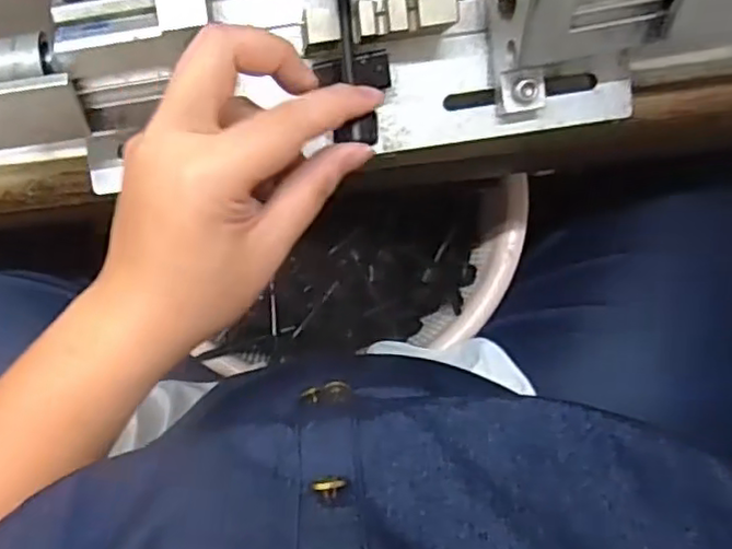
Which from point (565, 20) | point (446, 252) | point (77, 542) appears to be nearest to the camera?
point (77, 542)

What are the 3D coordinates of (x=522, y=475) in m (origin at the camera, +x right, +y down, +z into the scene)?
(0.051, 0.068, 0.251)

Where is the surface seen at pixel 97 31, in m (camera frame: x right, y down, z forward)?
(-0.113, -0.103, 0.276)

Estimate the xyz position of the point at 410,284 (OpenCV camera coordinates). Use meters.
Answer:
(0.032, 0.008, 0.577)

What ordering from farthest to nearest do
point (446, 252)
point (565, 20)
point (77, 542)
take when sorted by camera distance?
point (446, 252) → point (565, 20) → point (77, 542)

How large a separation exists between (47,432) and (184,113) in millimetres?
146

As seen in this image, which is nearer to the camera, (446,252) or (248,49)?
(248,49)

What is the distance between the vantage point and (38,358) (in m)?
0.29

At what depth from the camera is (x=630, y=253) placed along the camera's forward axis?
546mm

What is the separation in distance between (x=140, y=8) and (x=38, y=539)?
222mm

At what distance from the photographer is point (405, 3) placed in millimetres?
325

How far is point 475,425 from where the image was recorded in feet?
0.88

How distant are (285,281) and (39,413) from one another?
278 millimetres

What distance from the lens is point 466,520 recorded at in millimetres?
236

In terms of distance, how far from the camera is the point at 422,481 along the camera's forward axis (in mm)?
249

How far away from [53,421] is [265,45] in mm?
177

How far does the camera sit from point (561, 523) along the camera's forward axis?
0.23 meters

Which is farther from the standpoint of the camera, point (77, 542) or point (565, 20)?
point (565, 20)

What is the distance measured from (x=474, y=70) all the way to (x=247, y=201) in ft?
0.53

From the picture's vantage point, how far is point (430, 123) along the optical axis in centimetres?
36.6

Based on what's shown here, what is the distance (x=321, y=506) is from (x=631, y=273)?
1.220 feet

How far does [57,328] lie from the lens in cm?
28.9
